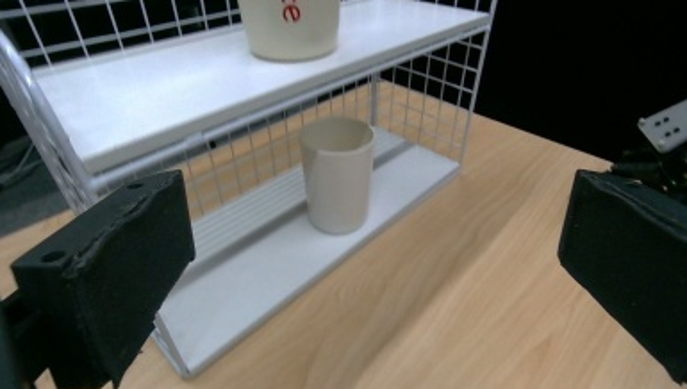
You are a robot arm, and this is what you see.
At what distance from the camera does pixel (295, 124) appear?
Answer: 24.9 in
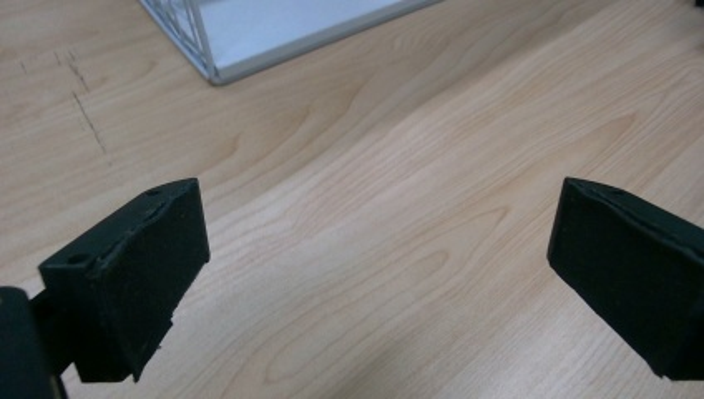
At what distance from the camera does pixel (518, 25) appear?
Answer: 12.6 in
